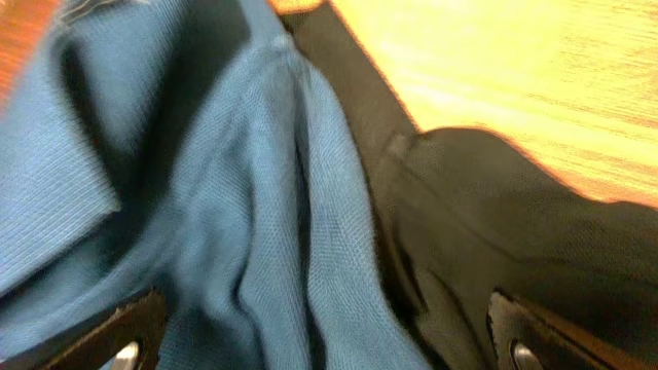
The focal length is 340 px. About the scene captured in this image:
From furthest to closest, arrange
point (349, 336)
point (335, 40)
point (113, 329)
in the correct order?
point (335, 40), point (349, 336), point (113, 329)

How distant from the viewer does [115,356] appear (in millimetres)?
75

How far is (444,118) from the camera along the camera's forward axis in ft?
0.430

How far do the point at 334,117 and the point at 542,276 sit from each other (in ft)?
0.301

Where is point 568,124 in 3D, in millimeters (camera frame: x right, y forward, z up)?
(86, 119, 22)

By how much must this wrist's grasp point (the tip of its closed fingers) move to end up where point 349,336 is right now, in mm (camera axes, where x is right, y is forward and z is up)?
(7, 14, -16)

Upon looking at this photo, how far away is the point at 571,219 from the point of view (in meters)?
0.111

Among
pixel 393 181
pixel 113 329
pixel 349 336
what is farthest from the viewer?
pixel 393 181

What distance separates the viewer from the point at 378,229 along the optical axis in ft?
0.414

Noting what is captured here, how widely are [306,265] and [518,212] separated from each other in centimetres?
7.7

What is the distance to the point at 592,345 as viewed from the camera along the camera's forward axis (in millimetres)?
63

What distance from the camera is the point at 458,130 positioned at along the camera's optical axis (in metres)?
0.127

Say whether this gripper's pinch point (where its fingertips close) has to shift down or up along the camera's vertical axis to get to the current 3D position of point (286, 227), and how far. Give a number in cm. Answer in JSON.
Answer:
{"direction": "up", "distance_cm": 1.9}

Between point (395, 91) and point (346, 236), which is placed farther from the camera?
point (395, 91)

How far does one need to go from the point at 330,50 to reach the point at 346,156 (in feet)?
0.183

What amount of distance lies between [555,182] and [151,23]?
0.522 ft

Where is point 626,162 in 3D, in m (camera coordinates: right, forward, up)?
(0.101, 0.113, 0.008)

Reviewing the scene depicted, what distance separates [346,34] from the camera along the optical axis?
0.149 m

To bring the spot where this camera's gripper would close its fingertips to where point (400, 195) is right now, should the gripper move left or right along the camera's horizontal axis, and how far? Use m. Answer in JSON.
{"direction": "right", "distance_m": 0.028}

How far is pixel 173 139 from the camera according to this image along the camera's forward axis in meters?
0.138

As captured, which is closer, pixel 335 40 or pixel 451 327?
pixel 451 327

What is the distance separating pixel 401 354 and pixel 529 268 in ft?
0.171

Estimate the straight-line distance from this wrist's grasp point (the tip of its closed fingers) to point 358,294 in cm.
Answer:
1.7

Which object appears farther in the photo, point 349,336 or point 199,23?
point 199,23

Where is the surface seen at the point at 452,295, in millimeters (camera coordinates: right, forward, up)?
(43, 116, -38)

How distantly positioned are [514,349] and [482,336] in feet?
0.090

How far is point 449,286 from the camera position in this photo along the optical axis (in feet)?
0.383
